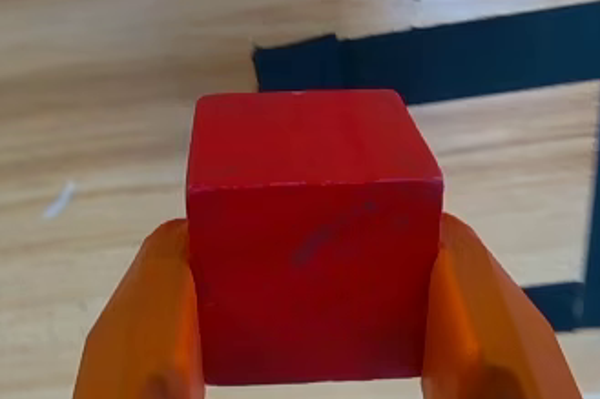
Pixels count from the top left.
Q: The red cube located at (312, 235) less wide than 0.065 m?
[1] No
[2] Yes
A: [2] Yes
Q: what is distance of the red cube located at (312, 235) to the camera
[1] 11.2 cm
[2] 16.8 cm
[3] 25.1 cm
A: [1] 11.2 cm
